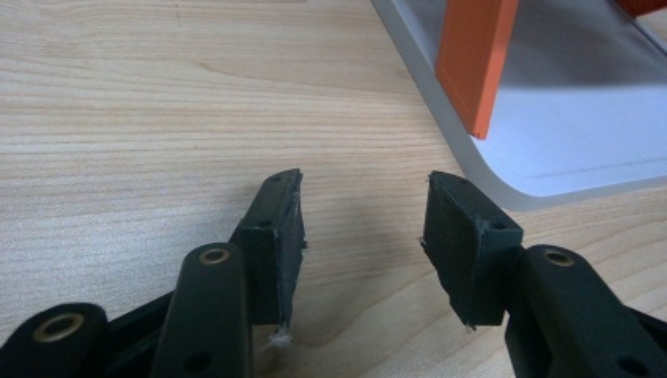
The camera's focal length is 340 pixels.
range to point (x=339, y=25):
17.4cm
measured depth of point (x=384, y=150):
13.9cm
measured distance point (x=384, y=150) to point (x=339, y=25):
7.8cm
lens-to-point (x=493, y=355) distance:
10.8cm
point (x=310, y=131) camera range:
13.3cm
point (x=167, y=147) z distance from camera:
11.3cm
